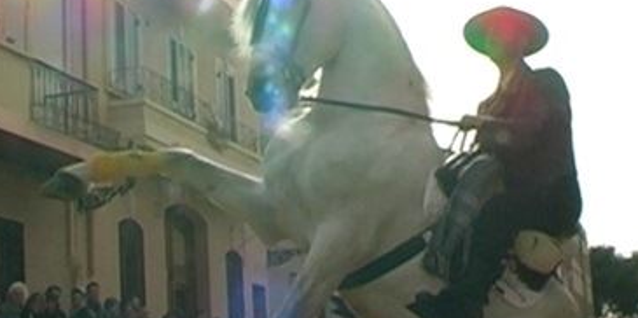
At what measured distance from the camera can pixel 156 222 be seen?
82.6ft

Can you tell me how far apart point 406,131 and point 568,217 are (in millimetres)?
917

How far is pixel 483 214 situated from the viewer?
6160 millimetres

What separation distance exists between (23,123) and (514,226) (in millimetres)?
13900

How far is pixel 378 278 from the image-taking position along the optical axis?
638cm

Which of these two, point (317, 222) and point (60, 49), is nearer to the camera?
point (317, 222)

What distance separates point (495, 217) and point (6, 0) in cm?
1520

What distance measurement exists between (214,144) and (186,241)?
218 cm

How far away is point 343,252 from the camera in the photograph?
627 centimetres

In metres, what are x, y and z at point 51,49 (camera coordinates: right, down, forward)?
(-4.39, -1.79, 21.47)

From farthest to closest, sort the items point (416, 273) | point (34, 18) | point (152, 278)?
point (152, 278)
point (34, 18)
point (416, 273)

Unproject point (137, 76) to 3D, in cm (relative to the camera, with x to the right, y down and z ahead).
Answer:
(-338, -155, 2440)

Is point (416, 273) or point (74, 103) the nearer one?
point (416, 273)

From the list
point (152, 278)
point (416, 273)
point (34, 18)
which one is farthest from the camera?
point (152, 278)

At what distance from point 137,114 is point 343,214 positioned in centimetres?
1695

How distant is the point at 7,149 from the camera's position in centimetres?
1948

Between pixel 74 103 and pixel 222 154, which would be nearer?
pixel 74 103

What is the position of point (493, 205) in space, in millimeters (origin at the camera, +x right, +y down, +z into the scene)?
(811, 215, 6155)

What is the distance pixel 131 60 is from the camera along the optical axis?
24561 mm

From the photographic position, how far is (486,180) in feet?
20.4

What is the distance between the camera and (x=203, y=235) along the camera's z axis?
27.4 metres

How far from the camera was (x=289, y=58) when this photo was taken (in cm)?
677

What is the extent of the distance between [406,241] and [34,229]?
49.8 ft
